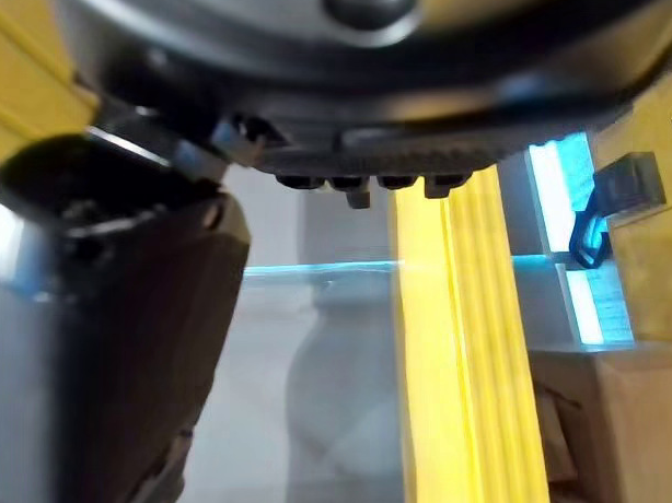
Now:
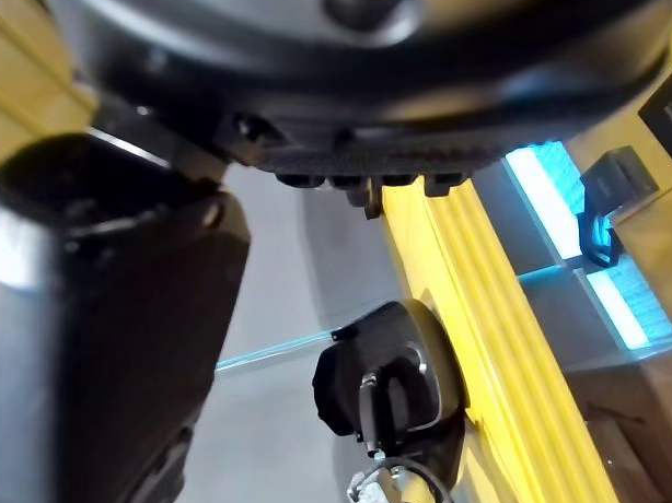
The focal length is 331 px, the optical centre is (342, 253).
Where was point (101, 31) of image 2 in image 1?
on the gripper
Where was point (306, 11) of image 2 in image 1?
moved
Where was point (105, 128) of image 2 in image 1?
on the gripper
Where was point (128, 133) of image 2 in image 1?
on the gripper
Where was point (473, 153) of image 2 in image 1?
on the gripper
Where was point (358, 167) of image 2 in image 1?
on the gripper
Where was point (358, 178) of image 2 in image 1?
on the gripper
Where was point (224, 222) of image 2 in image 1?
on the gripper
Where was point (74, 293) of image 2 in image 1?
on the gripper
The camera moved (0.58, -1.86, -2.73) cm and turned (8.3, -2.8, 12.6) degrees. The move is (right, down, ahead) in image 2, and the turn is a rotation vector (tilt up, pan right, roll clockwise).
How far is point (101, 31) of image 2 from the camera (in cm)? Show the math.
In image 1: it moves with the camera, so can't triangulate
Depth by eye ≈ 4.5 cm
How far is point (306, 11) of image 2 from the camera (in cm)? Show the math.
In image 1: it moved, so can't triangulate
Depth by eye ≈ 4.2 cm
